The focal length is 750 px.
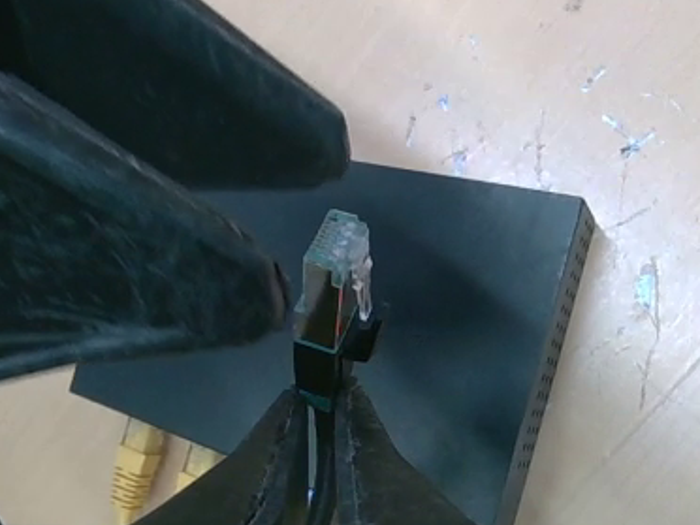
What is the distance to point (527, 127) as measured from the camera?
23.6 cm

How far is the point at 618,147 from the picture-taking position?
8.74 inches

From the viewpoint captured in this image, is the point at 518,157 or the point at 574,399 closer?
the point at 574,399

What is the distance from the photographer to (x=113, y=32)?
0.132 meters

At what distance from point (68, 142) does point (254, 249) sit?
26 millimetres

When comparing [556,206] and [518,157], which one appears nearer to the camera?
[556,206]

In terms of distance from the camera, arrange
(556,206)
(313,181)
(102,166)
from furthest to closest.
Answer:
(556,206) > (313,181) > (102,166)

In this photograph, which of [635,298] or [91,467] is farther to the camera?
[91,467]

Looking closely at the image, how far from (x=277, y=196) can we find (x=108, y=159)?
0.153m

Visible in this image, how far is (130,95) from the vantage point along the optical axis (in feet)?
0.455

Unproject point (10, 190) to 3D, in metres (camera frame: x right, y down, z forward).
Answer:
(-0.041, -0.009, 0.091)

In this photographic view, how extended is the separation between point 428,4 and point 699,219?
11.8cm

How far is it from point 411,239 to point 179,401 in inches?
3.64

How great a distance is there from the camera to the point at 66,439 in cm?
29.3

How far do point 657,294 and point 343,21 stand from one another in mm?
148

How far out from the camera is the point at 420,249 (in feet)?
0.713

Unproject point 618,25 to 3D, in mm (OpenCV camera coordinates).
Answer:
(82, -72, 230)

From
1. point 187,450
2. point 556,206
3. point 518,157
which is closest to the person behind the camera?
point 556,206

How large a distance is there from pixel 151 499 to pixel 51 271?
0.194 meters

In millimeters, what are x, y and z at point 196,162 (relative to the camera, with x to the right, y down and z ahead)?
(-29, -19, 144)

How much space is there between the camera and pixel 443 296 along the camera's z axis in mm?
211

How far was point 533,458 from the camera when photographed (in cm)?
21.2

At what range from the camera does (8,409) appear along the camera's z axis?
0.311 metres
